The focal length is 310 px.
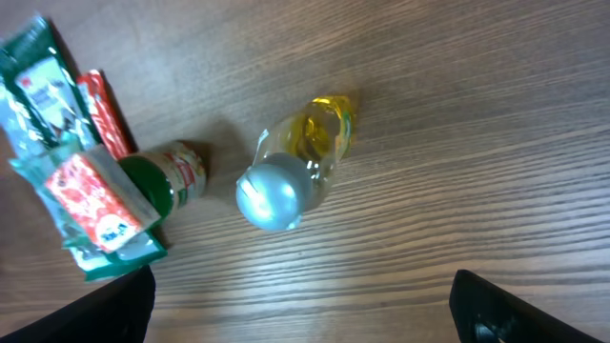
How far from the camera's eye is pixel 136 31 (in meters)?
0.300

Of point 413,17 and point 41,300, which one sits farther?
point 41,300

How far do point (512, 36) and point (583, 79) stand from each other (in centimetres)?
6.0

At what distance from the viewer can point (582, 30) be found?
214mm

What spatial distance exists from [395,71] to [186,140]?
215 mm

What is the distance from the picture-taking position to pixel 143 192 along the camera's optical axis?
0.250m

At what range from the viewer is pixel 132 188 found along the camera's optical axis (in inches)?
9.63

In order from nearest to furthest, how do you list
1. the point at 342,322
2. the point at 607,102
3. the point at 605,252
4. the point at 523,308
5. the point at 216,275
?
the point at 523,308, the point at 607,102, the point at 605,252, the point at 342,322, the point at 216,275

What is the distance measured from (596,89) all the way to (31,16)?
20.53 inches

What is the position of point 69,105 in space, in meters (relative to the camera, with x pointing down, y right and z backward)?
(-0.071, -0.251, -0.330)

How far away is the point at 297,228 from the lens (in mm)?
323

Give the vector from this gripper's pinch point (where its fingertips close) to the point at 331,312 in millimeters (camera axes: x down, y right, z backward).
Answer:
(125, 33, -253)

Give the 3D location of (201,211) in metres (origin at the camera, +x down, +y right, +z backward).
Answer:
(0.045, -0.113, -0.348)

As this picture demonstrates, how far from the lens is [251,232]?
0.340 meters

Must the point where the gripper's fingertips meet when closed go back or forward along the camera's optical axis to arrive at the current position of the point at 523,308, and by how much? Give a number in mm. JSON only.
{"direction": "back", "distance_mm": 27}

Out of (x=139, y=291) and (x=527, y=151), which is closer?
(x=139, y=291)

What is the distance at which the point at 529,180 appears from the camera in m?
0.253

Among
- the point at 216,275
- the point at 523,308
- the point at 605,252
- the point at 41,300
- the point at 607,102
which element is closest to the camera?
the point at 523,308

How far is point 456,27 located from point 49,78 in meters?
0.397

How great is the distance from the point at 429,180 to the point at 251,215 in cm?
19.4

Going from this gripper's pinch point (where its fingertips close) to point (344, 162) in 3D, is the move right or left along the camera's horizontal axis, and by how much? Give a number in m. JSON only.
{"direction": "right", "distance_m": 0.040}

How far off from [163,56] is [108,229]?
0.556 ft

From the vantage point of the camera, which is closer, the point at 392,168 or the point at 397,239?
the point at 392,168

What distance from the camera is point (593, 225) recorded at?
252mm

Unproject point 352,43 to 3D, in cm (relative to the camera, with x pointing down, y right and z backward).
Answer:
(-10.5, 4.1, -25.4)

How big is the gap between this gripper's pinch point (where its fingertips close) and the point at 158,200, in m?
0.203

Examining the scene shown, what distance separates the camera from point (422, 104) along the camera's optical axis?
0.255 meters
